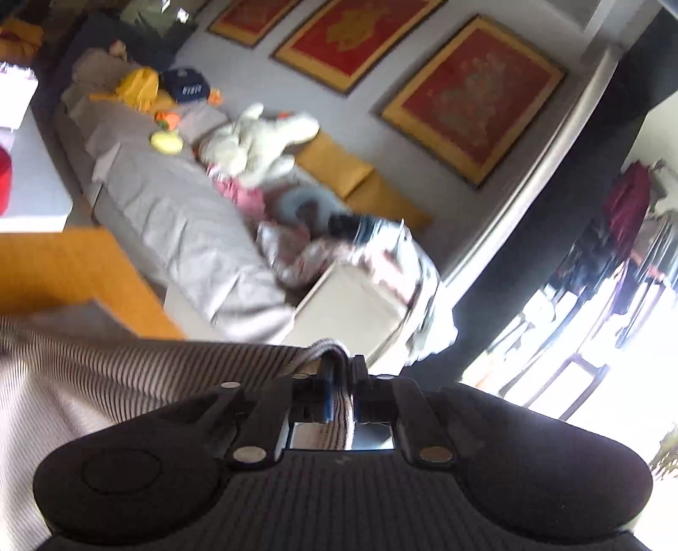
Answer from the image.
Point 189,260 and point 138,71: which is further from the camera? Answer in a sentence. When point 189,260 and point 138,71 are compared by camera distance, the farther is point 138,71.
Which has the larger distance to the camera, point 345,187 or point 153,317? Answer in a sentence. Between point 153,317 and point 345,187, the one that lies farther from the camera is point 345,187.
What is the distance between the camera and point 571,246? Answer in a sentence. Along the camera's viewing axis, point 571,246 is 3.6 feet out.
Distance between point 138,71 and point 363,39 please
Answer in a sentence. Going straight from point 138,71 to point 363,39 covers 4.5 feet.
